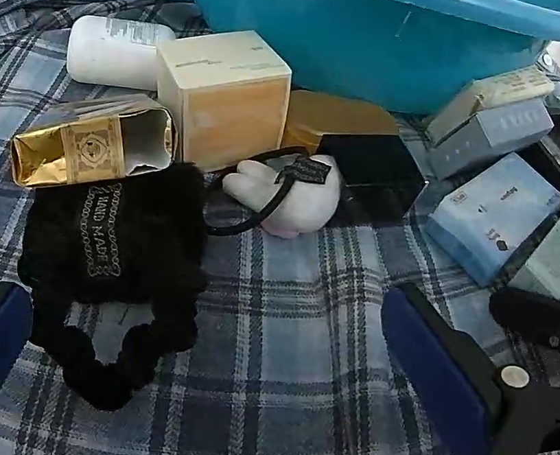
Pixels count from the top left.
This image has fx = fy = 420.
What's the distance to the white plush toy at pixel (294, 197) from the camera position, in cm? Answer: About 15 cm.
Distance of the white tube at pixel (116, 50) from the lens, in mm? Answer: Somewhere near 194 mm.
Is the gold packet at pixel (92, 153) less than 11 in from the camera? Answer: yes
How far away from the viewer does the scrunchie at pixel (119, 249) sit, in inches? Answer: Depth: 5 in.
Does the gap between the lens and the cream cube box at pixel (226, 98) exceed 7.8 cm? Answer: yes
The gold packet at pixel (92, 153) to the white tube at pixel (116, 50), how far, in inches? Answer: Roughly 4 in.
